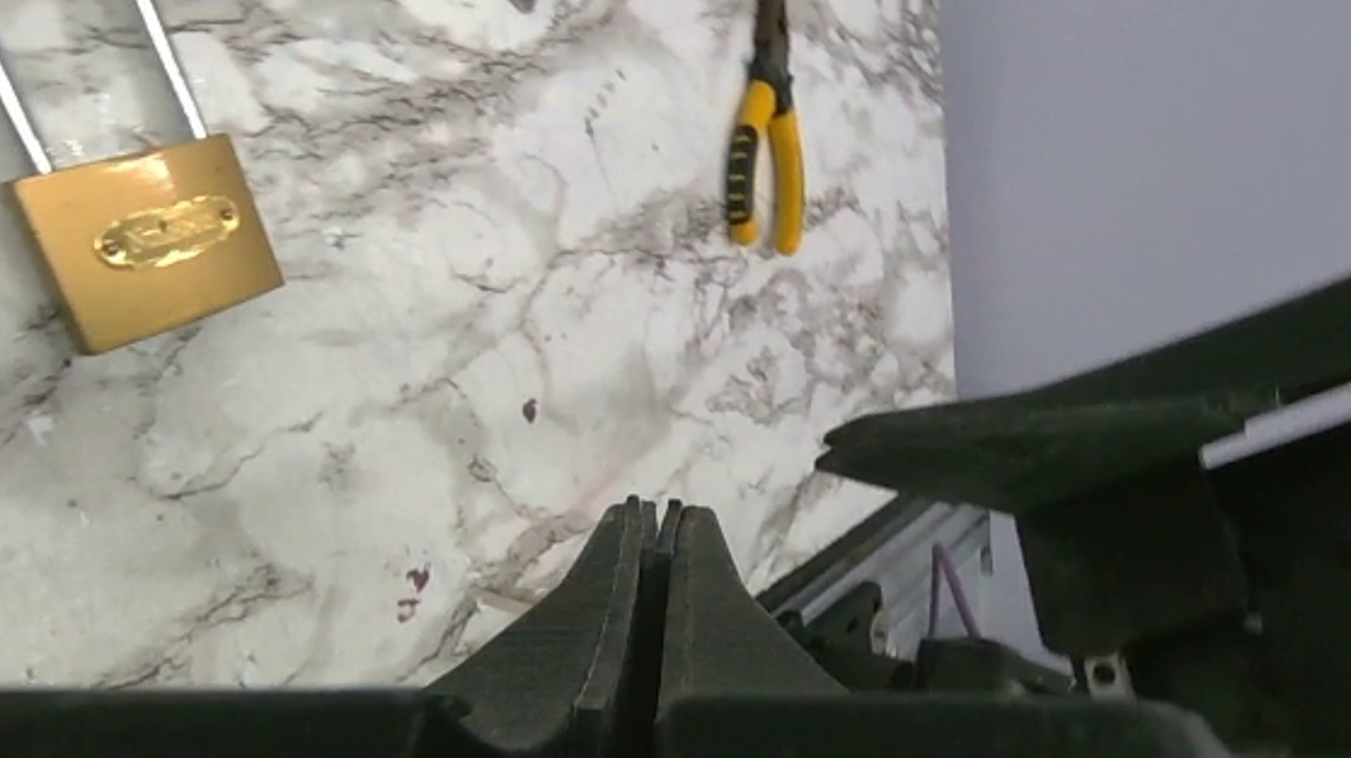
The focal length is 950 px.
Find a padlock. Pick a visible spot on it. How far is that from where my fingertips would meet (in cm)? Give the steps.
Where the fingertips would meet: pixel (664, 527), depth ≈ 14.9 cm
Padlock: pixel (153, 243), depth ≈ 24.5 cm
Forward = object depth - fingertip depth = 24.5 - 14.9 = 9.6 cm
Right of the fingertips ≈ -13.7 cm
Down from the fingertips ≈ -6.1 cm
Total distance = sqrt(forward^2 + right^2 + down^2) = sqrt(9.6^2 + (-13.7)^2 + (-6.1)^2) = 17.8 cm
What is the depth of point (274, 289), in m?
0.290
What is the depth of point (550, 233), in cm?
38.4
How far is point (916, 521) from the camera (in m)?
0.690
